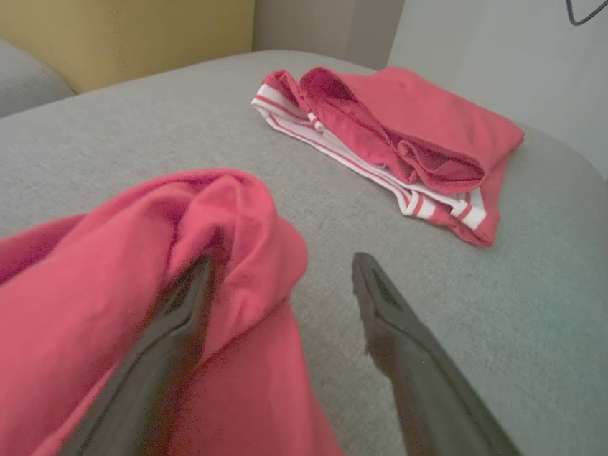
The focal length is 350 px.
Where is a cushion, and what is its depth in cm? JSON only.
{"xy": [515, 301], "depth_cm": 20.1}
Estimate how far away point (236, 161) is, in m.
0.243
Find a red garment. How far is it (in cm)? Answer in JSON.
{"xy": [416, 138], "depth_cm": 22.9}
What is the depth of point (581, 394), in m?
0.171
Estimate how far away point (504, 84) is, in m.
0.683
